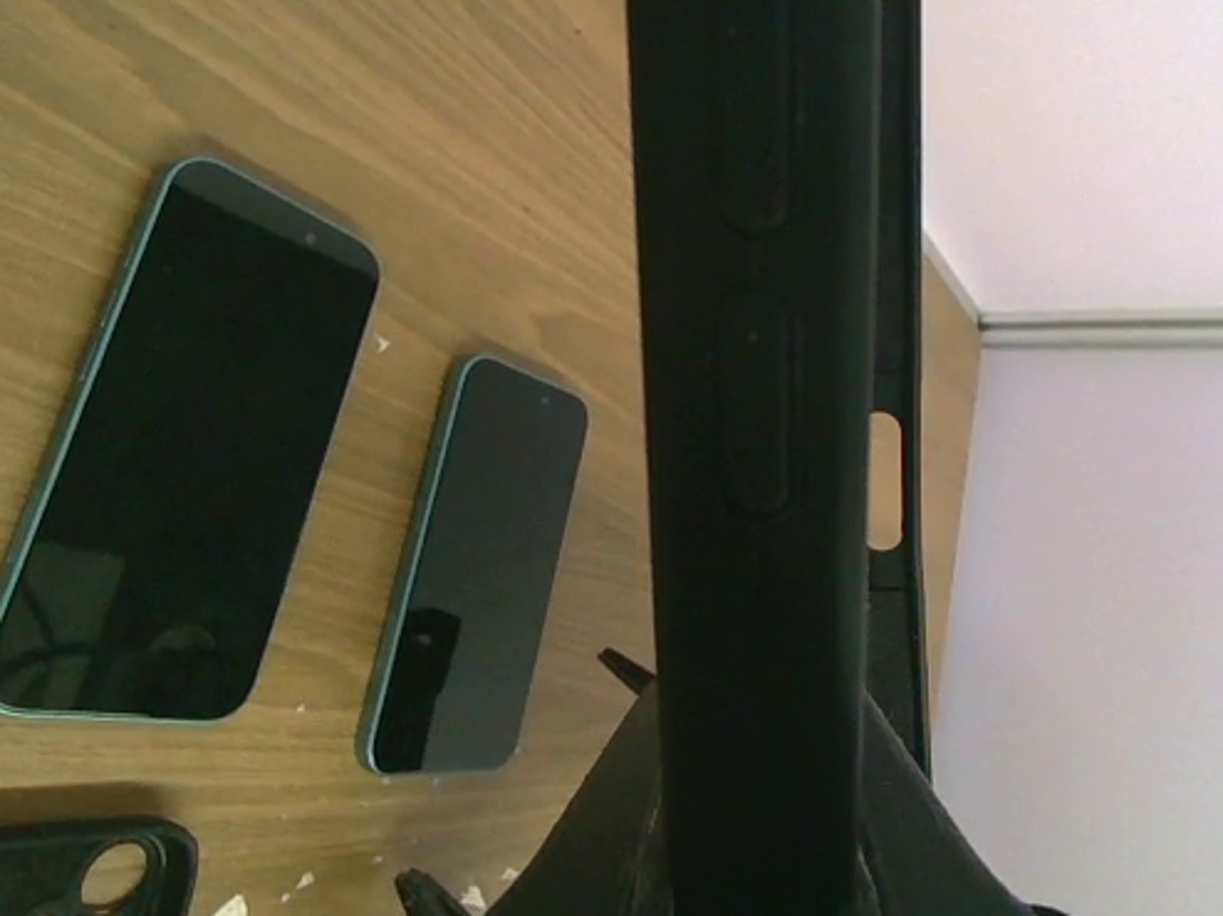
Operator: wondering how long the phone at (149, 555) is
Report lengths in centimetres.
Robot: Around 14.6cm
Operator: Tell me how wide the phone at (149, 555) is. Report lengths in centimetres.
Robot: Around 6.9cm
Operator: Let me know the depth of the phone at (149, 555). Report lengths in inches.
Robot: Around 9.9in
